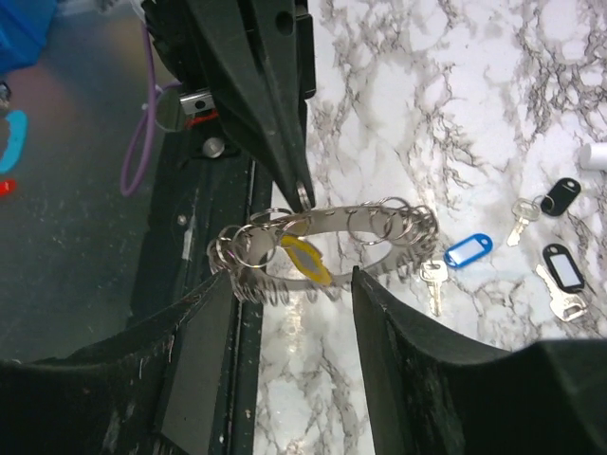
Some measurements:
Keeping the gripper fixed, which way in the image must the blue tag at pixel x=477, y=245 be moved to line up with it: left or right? Left
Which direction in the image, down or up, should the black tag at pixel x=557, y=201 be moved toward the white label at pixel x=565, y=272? Down
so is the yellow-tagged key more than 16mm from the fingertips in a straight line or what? Yes
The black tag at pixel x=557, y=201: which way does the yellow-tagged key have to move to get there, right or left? Right
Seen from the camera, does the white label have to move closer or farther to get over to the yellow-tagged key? Closer
